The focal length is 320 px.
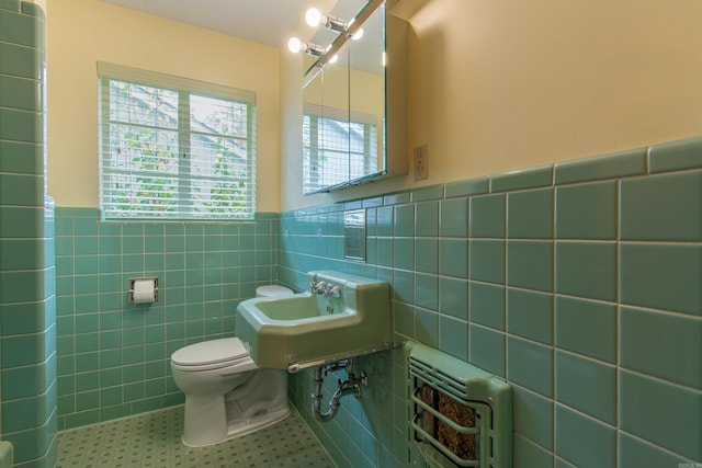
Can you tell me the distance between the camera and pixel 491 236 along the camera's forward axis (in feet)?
2.73

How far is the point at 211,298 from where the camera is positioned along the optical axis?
2.21 meters

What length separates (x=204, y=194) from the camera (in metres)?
2.24

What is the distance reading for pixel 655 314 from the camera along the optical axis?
555 mm

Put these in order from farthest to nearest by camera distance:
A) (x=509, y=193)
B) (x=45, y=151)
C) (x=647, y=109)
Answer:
(x=45, y=151)
(x=509, y=193)
(x=647, y=109)

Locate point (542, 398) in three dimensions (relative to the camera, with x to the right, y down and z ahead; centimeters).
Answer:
(44, 38, 72)

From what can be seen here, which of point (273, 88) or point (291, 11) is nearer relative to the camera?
point (291, 11)

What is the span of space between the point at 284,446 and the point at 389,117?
176cm

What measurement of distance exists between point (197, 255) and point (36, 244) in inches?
47.1

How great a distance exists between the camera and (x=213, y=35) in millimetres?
2207

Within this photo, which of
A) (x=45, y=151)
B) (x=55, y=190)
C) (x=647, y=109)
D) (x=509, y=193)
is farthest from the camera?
(x=55, y=190)

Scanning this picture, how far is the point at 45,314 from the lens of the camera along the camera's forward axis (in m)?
1.02

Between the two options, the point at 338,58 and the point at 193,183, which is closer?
the point at 338,58

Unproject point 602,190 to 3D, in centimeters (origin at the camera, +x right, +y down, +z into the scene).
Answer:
(49, -9, 62)

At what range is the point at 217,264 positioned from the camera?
2.24 meters

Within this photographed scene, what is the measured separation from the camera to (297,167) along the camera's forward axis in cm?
212

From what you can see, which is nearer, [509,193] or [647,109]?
[647,109]

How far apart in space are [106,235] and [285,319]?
133cm

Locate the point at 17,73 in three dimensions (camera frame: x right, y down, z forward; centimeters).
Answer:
(-102, -49, 97)

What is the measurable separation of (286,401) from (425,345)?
1429mm

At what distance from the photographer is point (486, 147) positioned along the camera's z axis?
87cm

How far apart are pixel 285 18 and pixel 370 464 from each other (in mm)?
2534

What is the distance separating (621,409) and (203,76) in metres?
2.62
